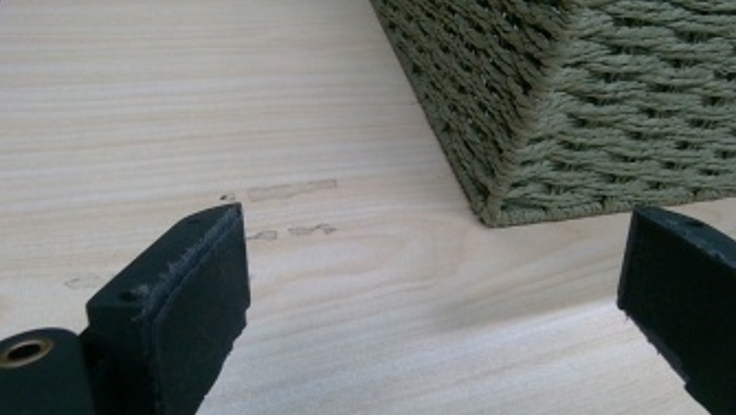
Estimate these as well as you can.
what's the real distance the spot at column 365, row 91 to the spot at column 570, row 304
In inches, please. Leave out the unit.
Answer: 6.3
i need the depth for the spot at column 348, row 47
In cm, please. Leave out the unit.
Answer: 30.4
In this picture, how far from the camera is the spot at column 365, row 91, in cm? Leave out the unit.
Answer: 27.4
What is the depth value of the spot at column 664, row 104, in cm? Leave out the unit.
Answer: 18.3
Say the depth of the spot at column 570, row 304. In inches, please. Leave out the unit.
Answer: 7.4
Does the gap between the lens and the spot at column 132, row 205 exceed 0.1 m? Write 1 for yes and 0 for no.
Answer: 1
